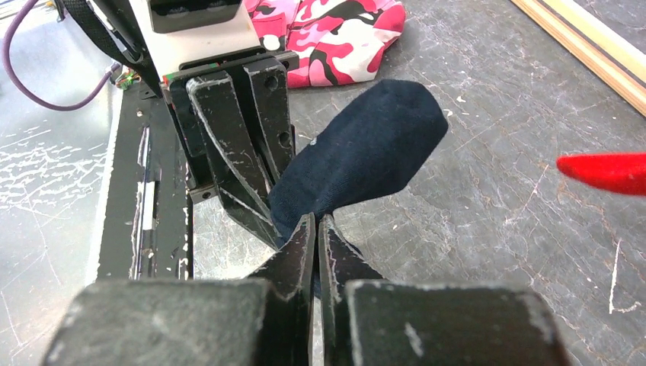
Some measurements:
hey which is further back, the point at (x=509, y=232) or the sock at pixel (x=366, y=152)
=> the point at (x=509, y=232)
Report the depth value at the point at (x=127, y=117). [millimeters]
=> around 503 millimeters
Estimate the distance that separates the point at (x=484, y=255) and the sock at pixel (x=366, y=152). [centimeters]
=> around 21.4 centimeters
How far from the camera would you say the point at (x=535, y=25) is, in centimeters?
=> around 43.2 centimeters
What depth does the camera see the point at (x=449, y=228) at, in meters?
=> around 0.328 meters
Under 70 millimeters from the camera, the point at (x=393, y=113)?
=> nope
